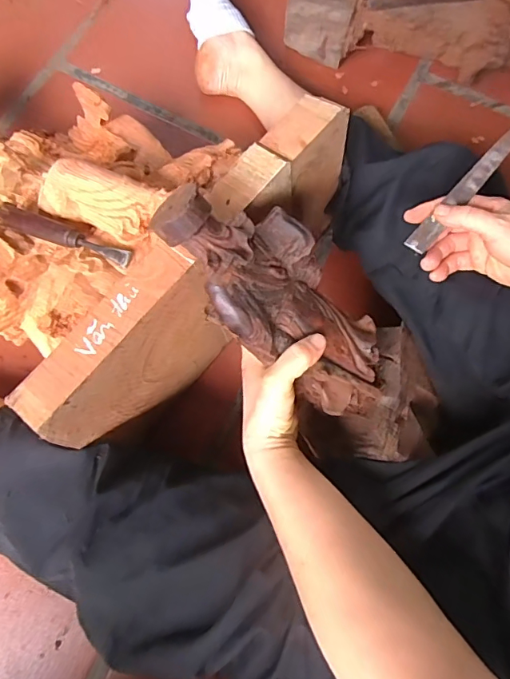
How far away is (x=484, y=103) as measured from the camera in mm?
697

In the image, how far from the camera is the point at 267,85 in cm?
64.0

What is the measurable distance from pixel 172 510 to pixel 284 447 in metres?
0.109

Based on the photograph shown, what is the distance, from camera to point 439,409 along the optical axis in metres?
0.480

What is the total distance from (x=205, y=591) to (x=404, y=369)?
26.1 centimetres

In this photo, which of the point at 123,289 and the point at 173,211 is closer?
the point at 173,211

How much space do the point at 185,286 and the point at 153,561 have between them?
0.742 feet

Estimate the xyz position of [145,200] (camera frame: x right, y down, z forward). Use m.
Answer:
(-0.107, -0.136, 0.449)

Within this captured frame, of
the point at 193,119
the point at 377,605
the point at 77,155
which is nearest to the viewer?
the point at 377,605

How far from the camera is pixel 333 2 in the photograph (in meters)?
0.628

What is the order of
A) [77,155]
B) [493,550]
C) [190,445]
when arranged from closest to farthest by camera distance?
[493,550], [190,445], [77,155]

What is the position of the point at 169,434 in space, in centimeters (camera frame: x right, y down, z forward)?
(-9.5, 10.5, 52.3)

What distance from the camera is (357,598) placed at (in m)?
0.300

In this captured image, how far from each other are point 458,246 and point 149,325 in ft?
1.016

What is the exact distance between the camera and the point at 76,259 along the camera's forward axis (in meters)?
0.465

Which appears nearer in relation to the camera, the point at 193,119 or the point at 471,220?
the point at 471,220

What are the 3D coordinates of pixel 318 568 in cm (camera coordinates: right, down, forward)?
(4.3, 15.6, 32.1)

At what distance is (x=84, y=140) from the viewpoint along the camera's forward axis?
0.592 m

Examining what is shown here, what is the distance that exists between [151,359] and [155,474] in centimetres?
10.5

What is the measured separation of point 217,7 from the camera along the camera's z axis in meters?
0.657

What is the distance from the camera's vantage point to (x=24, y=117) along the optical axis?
684 millimetres

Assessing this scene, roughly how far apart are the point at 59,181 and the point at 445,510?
1.505 feet

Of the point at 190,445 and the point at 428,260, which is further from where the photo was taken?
the point at 190,445
